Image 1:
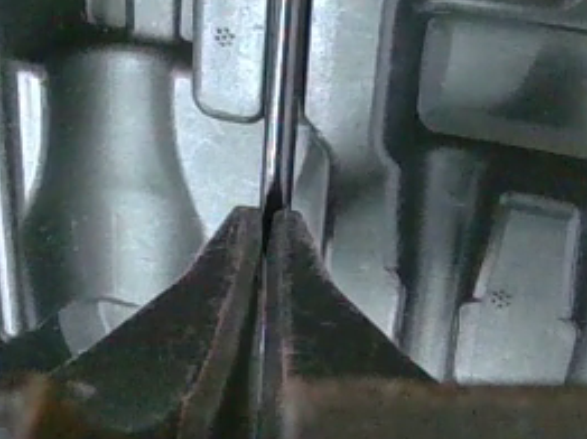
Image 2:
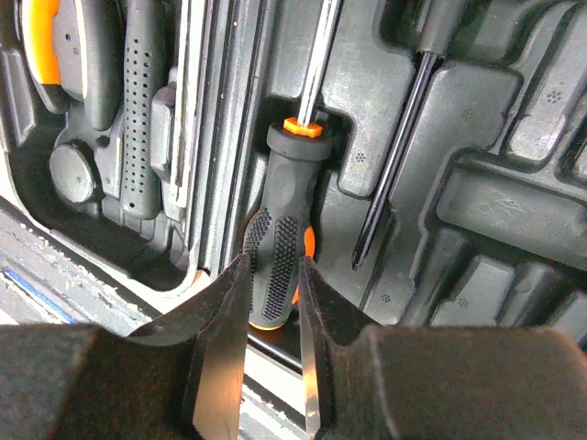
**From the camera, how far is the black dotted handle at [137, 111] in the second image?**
Roughly 6 in

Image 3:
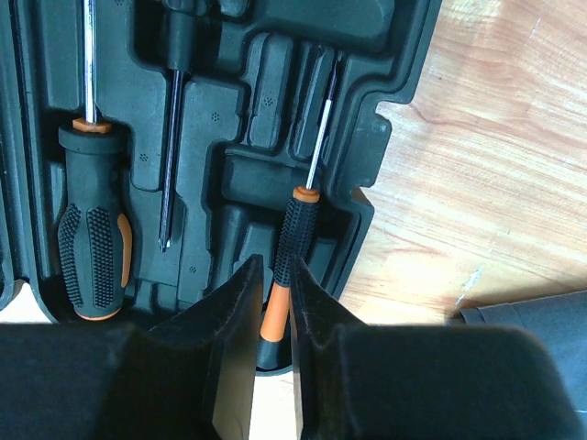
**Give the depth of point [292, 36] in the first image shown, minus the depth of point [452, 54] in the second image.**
1 in

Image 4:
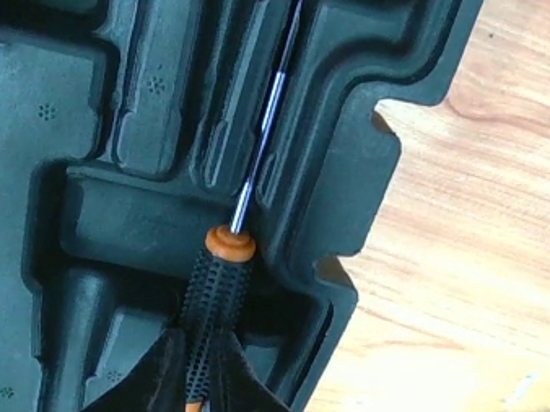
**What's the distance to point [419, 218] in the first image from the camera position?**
Roughly 6 in

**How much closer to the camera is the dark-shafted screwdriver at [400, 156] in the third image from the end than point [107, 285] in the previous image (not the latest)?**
2 in

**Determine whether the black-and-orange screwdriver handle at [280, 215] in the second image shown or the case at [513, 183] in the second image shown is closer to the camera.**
The case

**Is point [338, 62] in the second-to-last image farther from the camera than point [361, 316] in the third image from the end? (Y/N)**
Y

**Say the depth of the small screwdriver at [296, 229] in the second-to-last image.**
Roughly 6 in

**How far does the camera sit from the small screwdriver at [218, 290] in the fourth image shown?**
Roughly 5 in

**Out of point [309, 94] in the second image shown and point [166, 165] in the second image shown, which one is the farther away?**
Point [166, 165] in the second image shown

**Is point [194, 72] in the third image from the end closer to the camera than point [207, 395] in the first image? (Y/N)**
N

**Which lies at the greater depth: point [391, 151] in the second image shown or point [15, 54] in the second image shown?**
Point [15, 54] in the second image shown

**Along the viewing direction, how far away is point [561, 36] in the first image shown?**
Roughly 5 in

